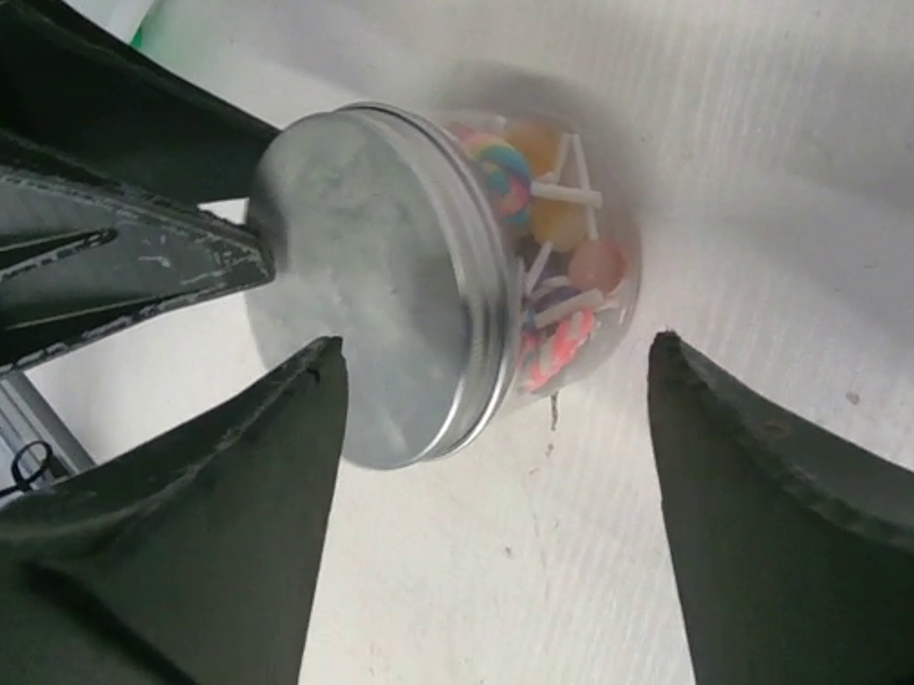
Question: Distance from the jaw tips to the lid at <371, 219> along the approach axis, in centimetres? Number only.
Answer: 2.8

Question: Estimate how far the lid at <371, 219> sits to the left or right of the gripper tips. Use centimetres. Number only. Positive means left.
Answer: +2.6

